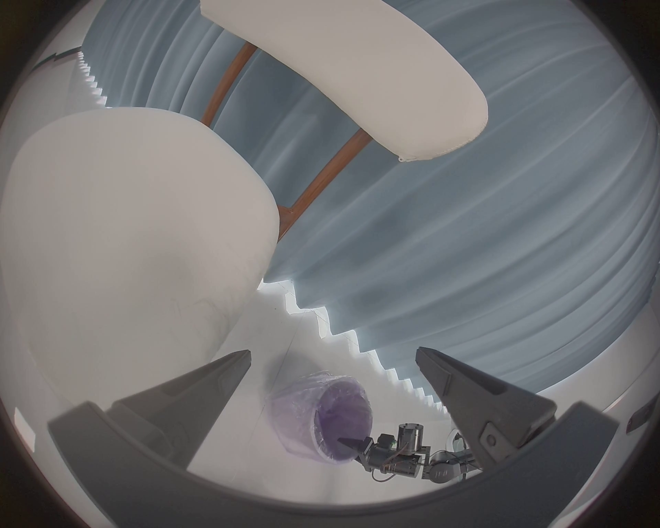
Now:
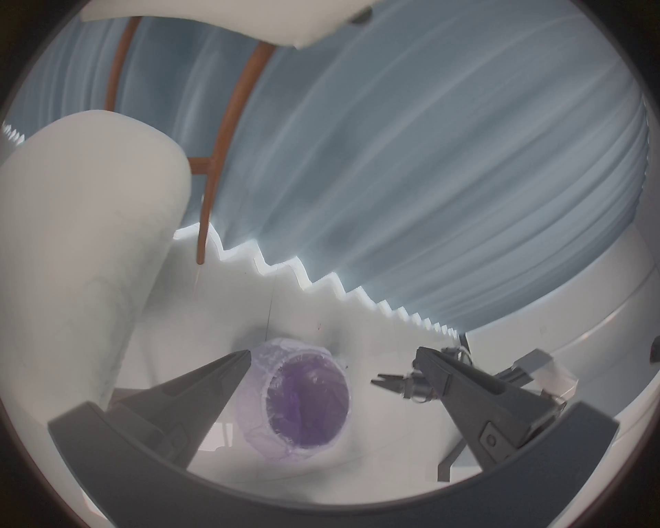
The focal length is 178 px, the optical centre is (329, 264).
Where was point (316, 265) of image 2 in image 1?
[341, 320]
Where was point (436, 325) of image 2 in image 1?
[438, 403]
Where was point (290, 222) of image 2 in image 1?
[331, 276]
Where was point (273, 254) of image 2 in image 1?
[306, 299]
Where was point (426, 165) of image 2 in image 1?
[461, 253]
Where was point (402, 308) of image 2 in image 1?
[409, 380]
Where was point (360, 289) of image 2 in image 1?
[374, 352]
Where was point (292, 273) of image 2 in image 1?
[315, 320]
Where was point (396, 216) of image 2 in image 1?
[426, 293]
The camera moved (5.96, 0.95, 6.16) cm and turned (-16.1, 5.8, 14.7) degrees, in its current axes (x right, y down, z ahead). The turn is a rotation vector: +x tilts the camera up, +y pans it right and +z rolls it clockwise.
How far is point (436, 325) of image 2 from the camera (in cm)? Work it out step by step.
Same point in image 1: (438, 403)
Lens distortion: too large to triangulate
Estimated depth ≈ 135.6 cm
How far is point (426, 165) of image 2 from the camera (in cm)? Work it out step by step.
Same point in image 1: (461, 253)
Lens distortion: too large to triangulate
Estimated depth ≈ 42.4 cm
